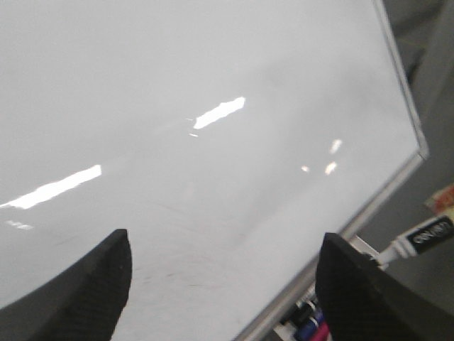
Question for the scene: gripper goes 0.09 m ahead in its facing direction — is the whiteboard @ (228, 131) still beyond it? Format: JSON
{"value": true}
